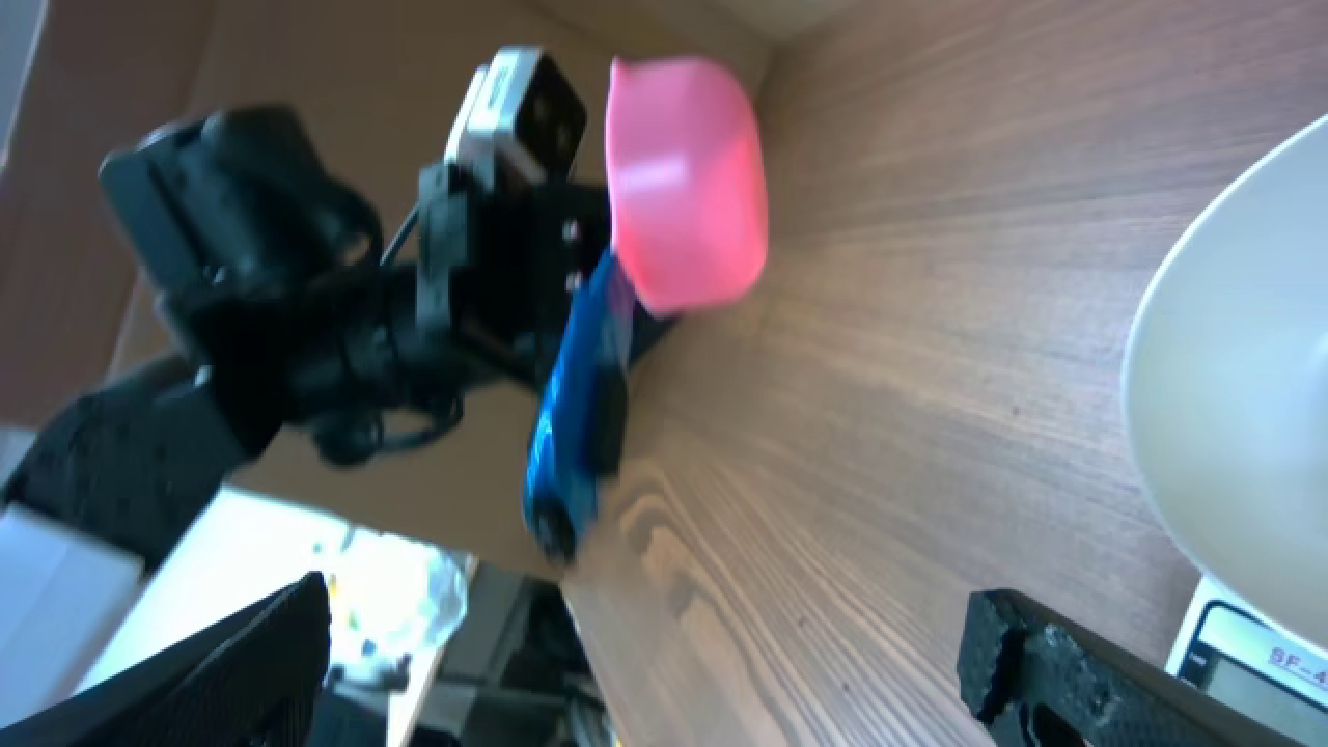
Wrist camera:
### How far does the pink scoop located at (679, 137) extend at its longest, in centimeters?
6.9 centimeters

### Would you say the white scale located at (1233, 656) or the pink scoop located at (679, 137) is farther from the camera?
The white scale

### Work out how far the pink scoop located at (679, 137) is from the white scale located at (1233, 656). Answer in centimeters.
26.7 centimeters

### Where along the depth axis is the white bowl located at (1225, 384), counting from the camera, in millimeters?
227 millimeters

